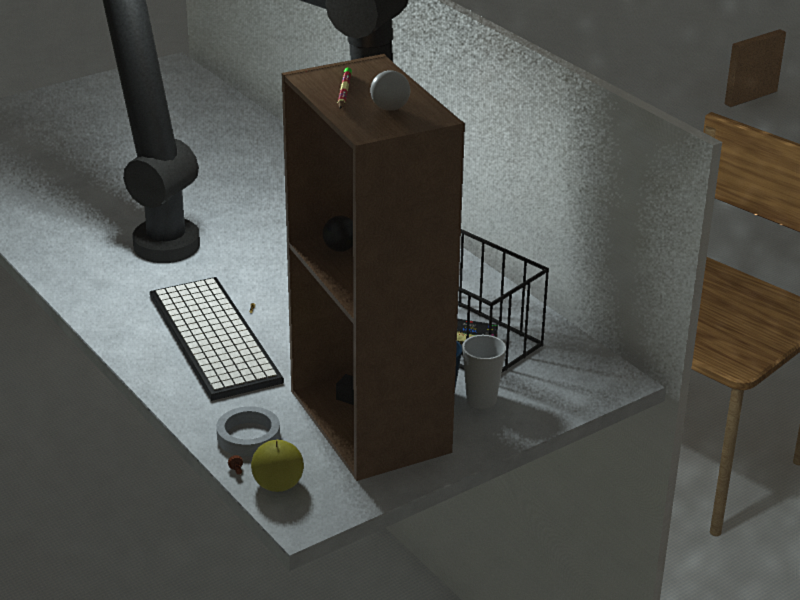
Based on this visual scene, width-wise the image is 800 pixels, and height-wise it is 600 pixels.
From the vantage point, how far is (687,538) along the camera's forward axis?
3.78 meters

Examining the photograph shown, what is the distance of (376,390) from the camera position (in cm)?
239.3

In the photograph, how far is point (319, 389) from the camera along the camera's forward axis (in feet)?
8.72

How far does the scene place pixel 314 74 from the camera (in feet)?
7.72

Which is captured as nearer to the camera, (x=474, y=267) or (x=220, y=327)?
(x=220, y=327)

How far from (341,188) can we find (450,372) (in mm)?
340

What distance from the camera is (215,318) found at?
9.283 ft

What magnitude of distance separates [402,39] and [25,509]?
1566 mm

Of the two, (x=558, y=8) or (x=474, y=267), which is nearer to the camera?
(x=474, y=267)

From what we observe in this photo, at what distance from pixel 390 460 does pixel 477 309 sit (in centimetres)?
50.2

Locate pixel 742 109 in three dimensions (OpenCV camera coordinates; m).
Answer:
(1.263, -0.702, 5.802)

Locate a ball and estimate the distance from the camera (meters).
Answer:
(390, 90), 2.212 meters

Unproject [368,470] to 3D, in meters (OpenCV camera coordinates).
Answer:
(-0.049, 0.267, 2.468)

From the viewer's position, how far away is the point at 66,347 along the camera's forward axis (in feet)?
14.54

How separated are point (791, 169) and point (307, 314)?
1.58 meters

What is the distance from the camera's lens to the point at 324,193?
2.48 meters

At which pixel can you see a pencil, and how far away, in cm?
[344,87], 229.0 cm

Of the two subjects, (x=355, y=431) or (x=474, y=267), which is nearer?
(x=355, y=431)

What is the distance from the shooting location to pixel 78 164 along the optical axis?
3.36 m
